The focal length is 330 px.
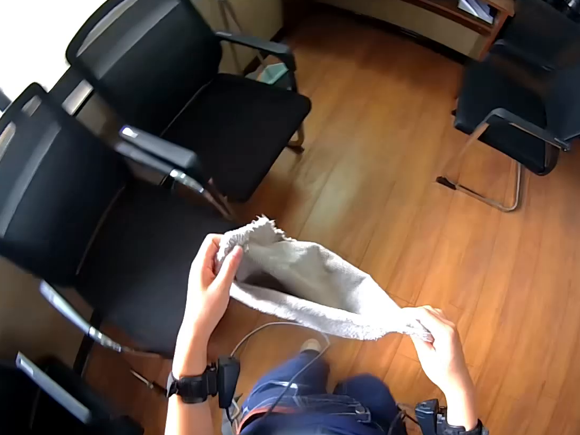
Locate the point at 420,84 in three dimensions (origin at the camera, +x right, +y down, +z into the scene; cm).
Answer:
(74.0, -80.0, 170.8)

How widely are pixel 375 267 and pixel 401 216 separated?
278 mm

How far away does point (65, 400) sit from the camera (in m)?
0.647

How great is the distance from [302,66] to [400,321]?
179.1 centimetres

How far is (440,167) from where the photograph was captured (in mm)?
1490

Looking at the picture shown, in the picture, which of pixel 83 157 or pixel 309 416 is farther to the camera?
pixel 83 157

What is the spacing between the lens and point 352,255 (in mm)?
1391

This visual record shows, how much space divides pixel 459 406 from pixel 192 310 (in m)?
0.340

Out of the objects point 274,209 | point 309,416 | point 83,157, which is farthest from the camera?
point 274,209

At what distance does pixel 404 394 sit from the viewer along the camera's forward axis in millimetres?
1181

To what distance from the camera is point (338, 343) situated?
4.128ft

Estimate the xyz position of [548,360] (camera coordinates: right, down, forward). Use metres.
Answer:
(1.291, 0.677, 1.139)

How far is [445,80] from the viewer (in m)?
1.778

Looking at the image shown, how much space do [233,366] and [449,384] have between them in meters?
0.271

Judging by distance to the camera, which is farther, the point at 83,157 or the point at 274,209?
the point at 274,209

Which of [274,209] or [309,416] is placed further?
[274,209]

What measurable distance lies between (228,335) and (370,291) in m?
1.086

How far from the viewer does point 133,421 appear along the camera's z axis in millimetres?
840

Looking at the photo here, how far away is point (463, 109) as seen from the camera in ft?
4.006

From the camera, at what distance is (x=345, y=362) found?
123.2cm

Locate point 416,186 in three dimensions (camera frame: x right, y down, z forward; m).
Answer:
(0.593, -0.156, 1.464)

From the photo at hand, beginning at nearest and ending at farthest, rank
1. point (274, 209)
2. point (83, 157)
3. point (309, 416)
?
point (309, 416)
point (83, 157)
point (274, 209)

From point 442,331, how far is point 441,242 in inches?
47.48
